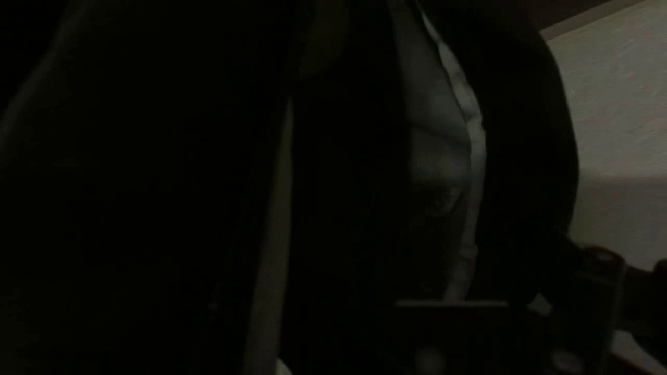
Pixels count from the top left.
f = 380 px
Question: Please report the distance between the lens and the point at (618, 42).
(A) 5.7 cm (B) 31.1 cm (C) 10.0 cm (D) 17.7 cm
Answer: B

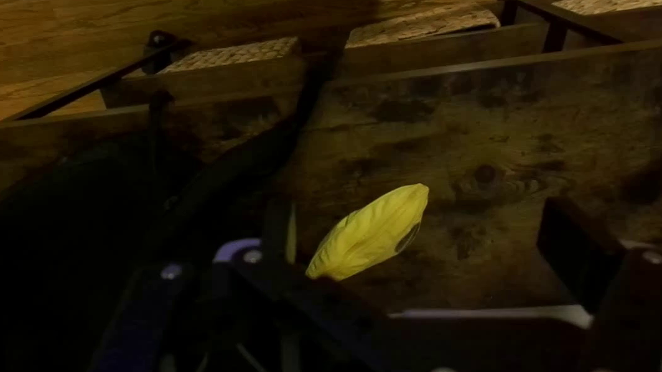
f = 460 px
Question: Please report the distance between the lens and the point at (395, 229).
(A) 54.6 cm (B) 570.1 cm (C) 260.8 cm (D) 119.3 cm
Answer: A

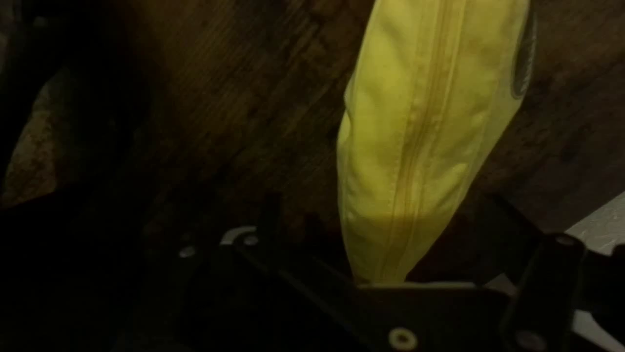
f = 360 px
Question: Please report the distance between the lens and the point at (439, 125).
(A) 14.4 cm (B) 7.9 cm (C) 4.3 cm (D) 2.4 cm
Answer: A

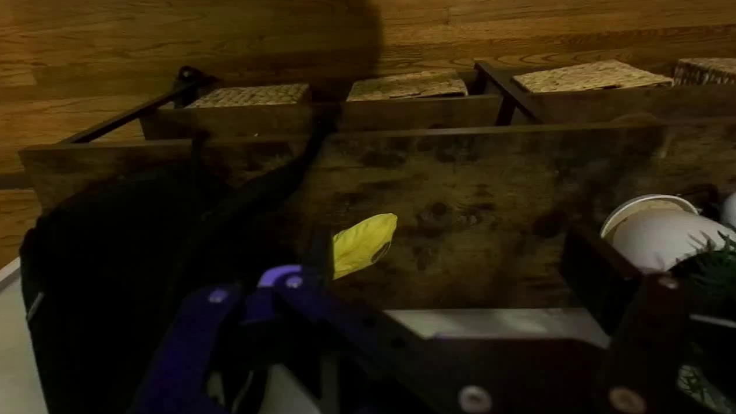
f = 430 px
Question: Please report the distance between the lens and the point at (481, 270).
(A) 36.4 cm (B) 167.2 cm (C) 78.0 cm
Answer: C

